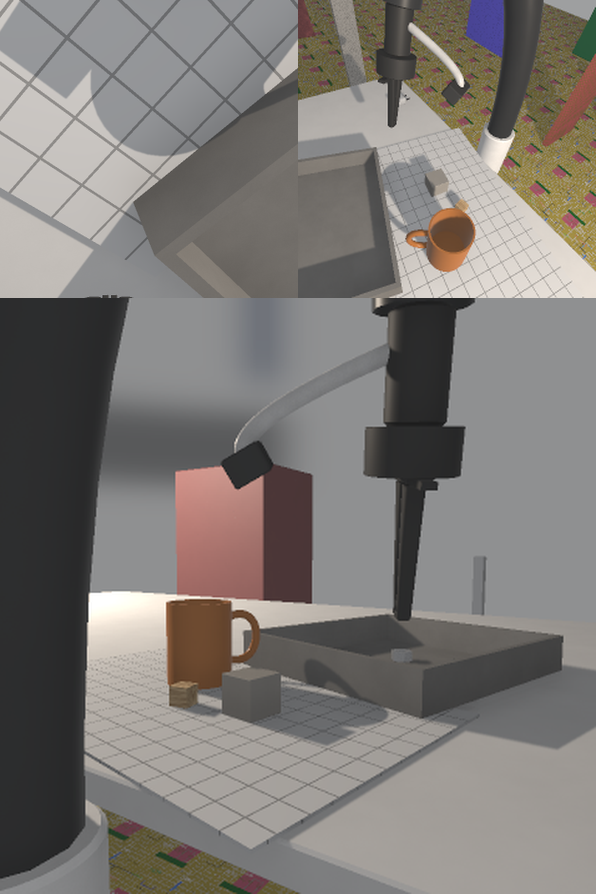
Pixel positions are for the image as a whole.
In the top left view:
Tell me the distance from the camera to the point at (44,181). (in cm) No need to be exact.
24 centimetres

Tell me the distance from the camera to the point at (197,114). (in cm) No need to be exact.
24 centimetres

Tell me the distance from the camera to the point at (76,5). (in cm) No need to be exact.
20 centimetres

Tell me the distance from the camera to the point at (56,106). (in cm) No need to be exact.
22 centimetres

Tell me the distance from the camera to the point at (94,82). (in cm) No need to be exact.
22 centimetres

